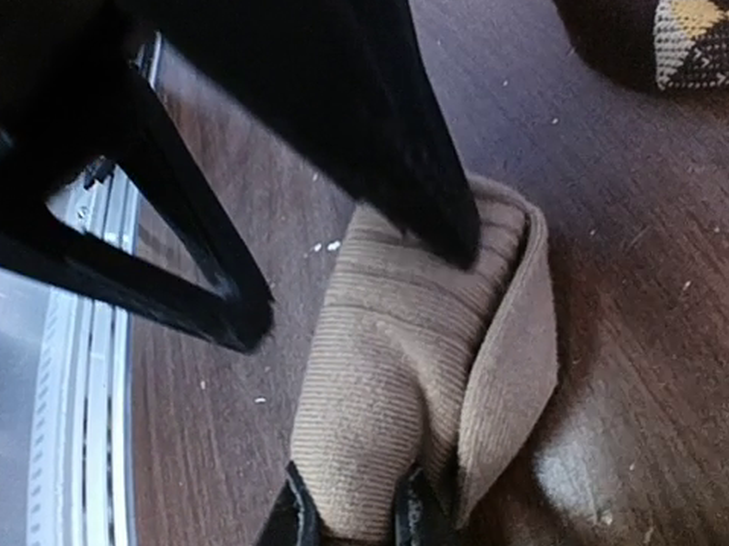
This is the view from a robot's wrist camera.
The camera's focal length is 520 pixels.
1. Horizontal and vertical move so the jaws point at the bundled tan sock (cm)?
Right by 1.2 cm and up by 3.0 cm.
